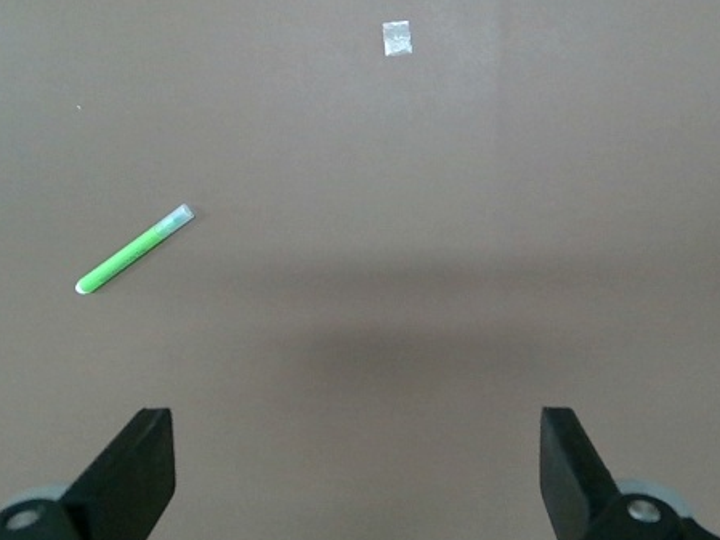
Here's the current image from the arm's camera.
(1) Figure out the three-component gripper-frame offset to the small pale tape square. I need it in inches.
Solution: Right 0.3in; up 6.6in; forward 16.3in.
